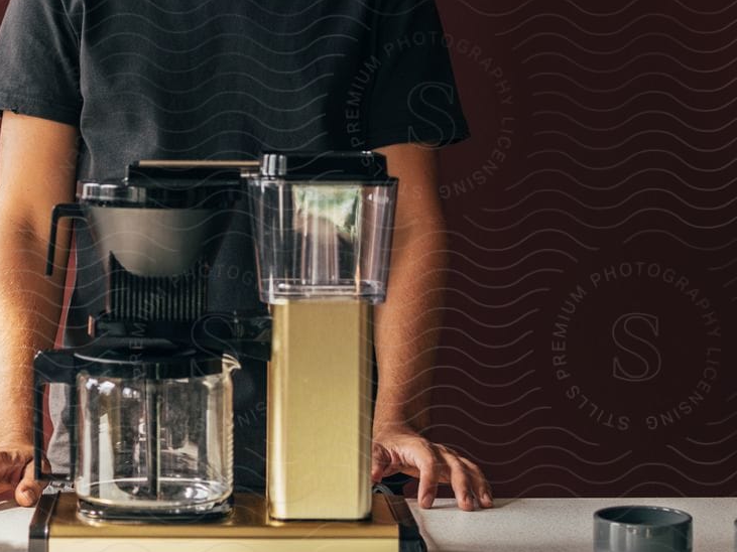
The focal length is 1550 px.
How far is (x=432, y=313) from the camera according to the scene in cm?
225

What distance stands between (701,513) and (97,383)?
755 millimetres

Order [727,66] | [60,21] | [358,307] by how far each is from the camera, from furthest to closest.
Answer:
[727,66] > [60,21] > [358,307]

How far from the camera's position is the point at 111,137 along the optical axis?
7.73ft

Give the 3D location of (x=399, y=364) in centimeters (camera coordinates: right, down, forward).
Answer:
(4, 12, 219)

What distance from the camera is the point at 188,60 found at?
2.36 m

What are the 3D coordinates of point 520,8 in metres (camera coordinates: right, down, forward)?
(0.31, -0.55, 3.19)

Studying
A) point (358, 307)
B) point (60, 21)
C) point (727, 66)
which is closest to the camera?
point (358, 307)

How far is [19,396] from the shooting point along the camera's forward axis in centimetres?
207

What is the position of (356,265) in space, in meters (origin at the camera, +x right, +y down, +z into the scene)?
(-0.01, -0.01, 1.53)

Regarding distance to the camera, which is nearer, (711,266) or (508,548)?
(508,548)

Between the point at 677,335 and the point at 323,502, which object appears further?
the point at 677,335

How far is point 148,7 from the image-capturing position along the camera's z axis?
7.78ft

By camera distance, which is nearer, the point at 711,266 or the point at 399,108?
the point at 399,108

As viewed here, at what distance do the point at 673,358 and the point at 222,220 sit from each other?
190 centimetres

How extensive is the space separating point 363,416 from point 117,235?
0.98 ft

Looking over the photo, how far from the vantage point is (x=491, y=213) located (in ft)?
10.6

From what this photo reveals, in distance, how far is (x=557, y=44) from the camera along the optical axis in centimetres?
321

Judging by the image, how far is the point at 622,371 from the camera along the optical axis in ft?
10.8

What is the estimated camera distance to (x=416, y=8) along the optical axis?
243 cm

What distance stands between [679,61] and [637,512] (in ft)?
6.07

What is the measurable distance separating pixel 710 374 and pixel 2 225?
1.65 metres

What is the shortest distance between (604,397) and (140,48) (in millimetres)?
1387
